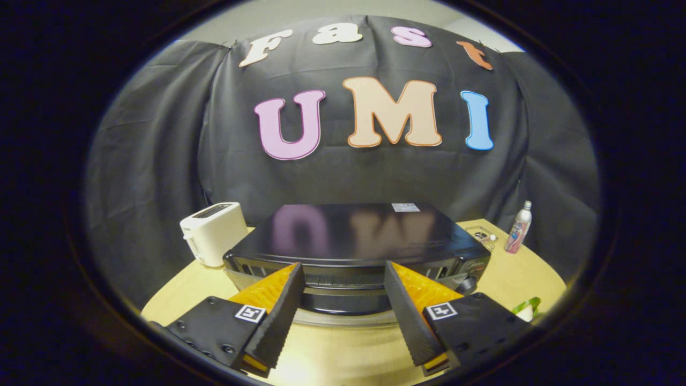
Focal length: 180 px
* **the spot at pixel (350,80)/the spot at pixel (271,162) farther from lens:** the spot at pixel (271,162)
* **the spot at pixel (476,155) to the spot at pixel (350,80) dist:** 61 cm
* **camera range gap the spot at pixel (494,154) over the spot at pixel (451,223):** 31 cm
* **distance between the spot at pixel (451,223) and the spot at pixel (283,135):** 64 cm
